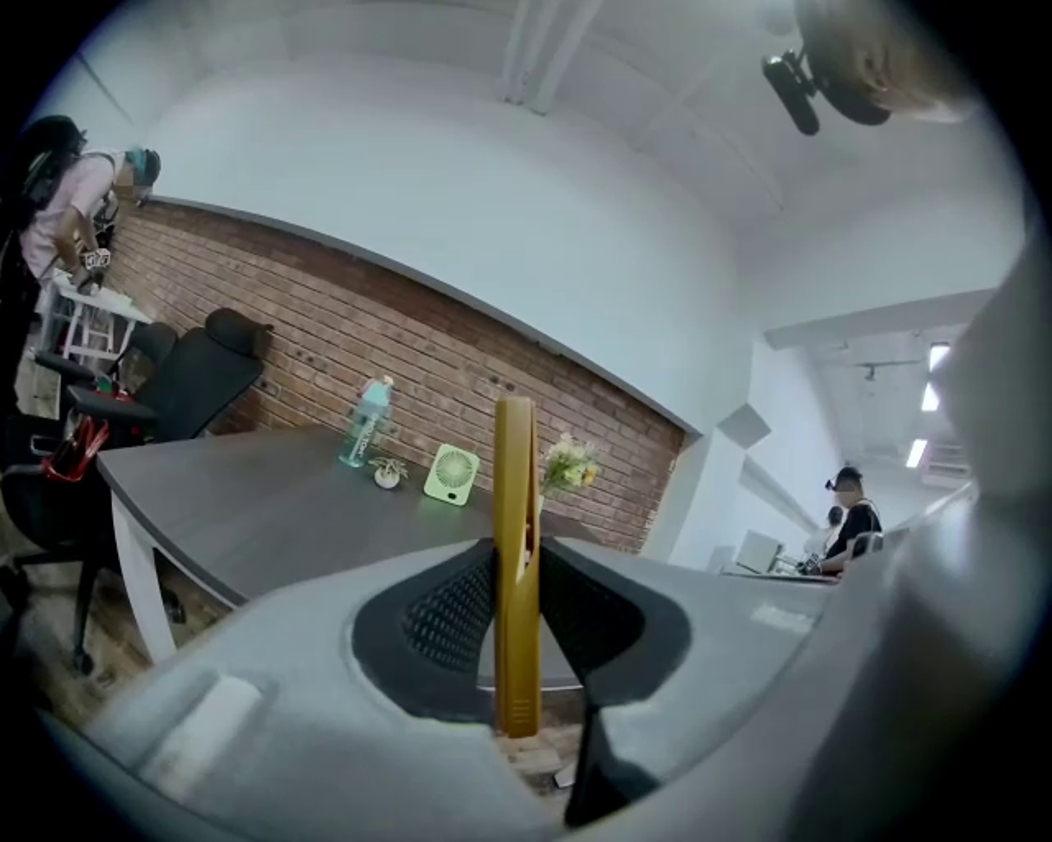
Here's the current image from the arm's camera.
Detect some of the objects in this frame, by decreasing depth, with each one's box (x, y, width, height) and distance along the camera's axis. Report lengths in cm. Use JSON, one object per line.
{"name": "green square fan", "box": [424, 444, 56, 63], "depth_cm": 72.4}
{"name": "flower bouquet in vase", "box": [539, 433, 59, 77], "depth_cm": 69.0}
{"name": "clear plastic bottle", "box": [340, 375, 53, 92], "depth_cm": 62.4}
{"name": "small potted plant", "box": [370, 457, 38, 33], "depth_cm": 58.1}

